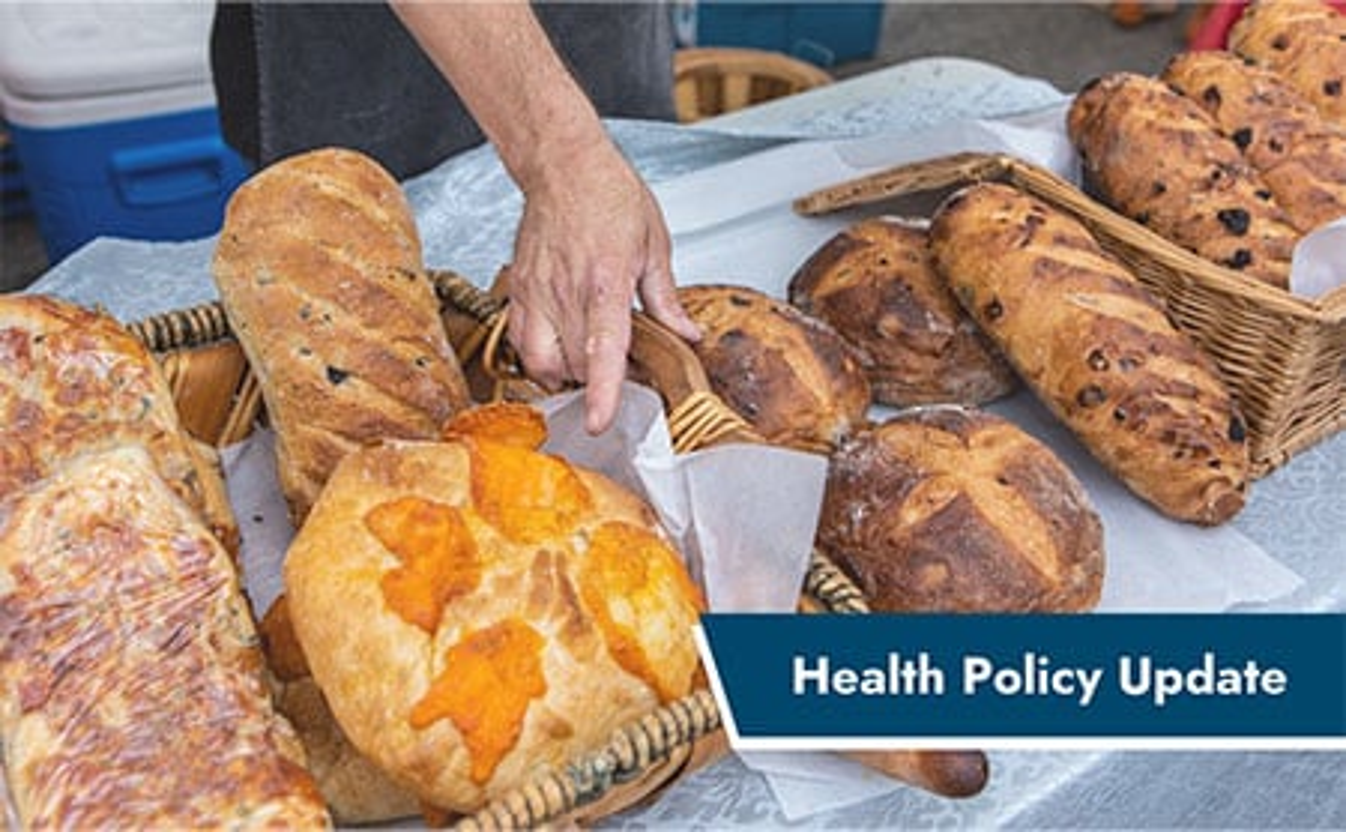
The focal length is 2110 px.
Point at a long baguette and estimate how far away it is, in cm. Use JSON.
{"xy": [1096, 348], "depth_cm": 142.0}
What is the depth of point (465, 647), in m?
1.08
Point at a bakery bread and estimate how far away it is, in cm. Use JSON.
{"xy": [486, 612], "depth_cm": 109.2}
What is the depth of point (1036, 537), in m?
1.29
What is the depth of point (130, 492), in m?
1.14
